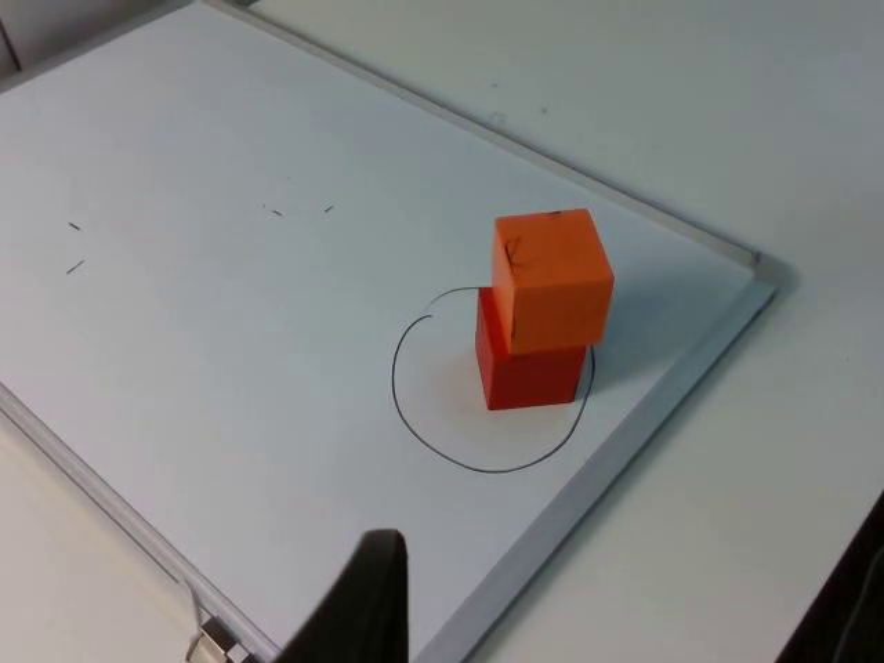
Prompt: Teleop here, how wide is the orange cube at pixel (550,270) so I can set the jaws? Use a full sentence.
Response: Edge to edge, the orange cube at pixel (550,270) spans 6.4 centimetres.

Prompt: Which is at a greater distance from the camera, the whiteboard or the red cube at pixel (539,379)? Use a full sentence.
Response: When the whiteboard and the red cube at pixel (539,379) are compared by camera distance, the farther is the whiteboard.

